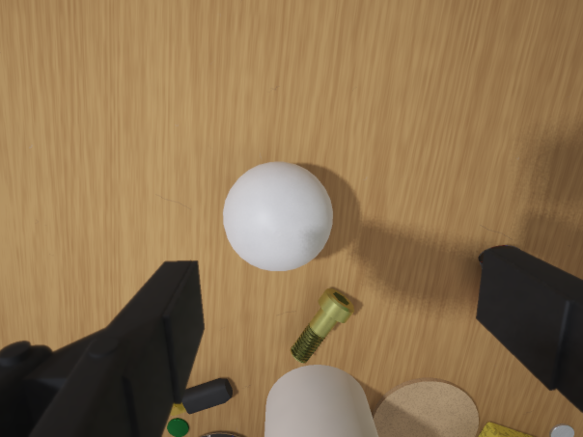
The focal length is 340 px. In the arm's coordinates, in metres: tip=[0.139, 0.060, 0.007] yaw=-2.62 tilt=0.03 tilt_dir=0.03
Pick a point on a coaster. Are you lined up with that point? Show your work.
Coaster: pixel (426, 410)
Where the gripper would land: (313, 216)
Gap right in the image ≈ 0.094 m
Gap up in the image ≈ -0.182 m
Image right, in the arm's axes = (cos(yaw), sin(yaw)) = (cos(-2.62), sin(-2.62)) = (-0.867, -0.498)
Image up, in the arm's axes = (-sin(yaw), cos(yaw)) = (0.498, -0.867)
Move = gap right × image right + gap up × image up = 0.094 × (-0.867, -0.498) + (-0.182) × (0.498, -0.867) = (-0.172, 0.111) m
Target = tip + move = (0.139, 0.060) + (-0.172, 0.111) = (-0.033, 0.171) m
Distance to move = √((-0.172)² + 0.111²) = 0.205 m
Lined up (within 0.02 m)? 0.205 ≥ 0.02, so no
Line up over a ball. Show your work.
Ball: pixel (278, 216)
Where the gripper would land: (313, 216)
Gap right in the image ≈ -0.019 m
Gap up in the image ≈ 0.003 m
Image right, in the arm's axes = (cos(yaw), sin(yaw)) = (cos(-2.62), sin(-2.62)) = (-0.867, -0.498)
Image up, in the arm's axes = (-sin(yaw), cos(yaw)) = (0.498, -0.867)
Move = gap right × image right + gap up × image up = -0.019 × (-0.867, -0.498) + 0.003 × (0.498, -0.867) = (0.018, 0.007) m
Target = tip + move = (0.139, 0.060) + (0.018, 0.007) = (0.157, 0.067) m
Distance to move = √(0.018² + 0.007²) = 0.019 m
Lined up to begin with (within 0.02 m)? 0.019 < 0.02, so yes
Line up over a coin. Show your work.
Coin: pixel (178, 427)
Where the gripper would land: (313, 216)
Gap right in the image ≈ -0.112 m
Gap up in the image ≈ -0.196 m
Image right, in the arm's axes = (cos(yaw), sin(yaw)) = (cos(-2.62), sin(-2.62)) = (-0.867, -0.498)
Image up, in the arm's axes = (-sin(yaw), cos(yaw)) = (0.498, -0.867)
Move = gap right × image right + gap up × image up = -0.112 × (-0.867, -0.498) + (-0.196) × (0.498, -0.867) = (-0.001, 0.226) m
Target = tip + move = (0.139, 0.060) + (-0.001, 0.226) = (0.138, 0.286) m
Distance to move = √((-0.001)² + 0.226²) = 0.226 m
Lined up to begin with (within 0.02 m)? 0.226 ≥ 0.02, so no
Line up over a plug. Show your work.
Plug: pixel (204, 396)
Where the gripper would land: (313, 216)
Gap right in the image ≈ -0.083 m
Gap up in the image ≈ -0.156 m
Image right, in the arm's axes = (cos(yaw), sin(yaw)) = (cos(-2.62), sin(-2.62)) = (-0.867, -0.498)
Image up, in the arm's axes = (-sin(yaw), cos(yaw)) = (0.498, -0.867)
Move = gap right × image right + gap up × image up = -0.083 × (-0.867, -0.498) + (-0.156) × (0.498, -0.867) = (-0.006, 0.177) m
Target = tip + move = (0.139, 0.060) + (-0.006, 0.177) = (0.133, 0.237) m
Distance to move = √((-0.006)² + 0.177²) = 0.177 m
Lined up to begin with (within 0.02 m)? 0.177 ≥ 0.02, so no
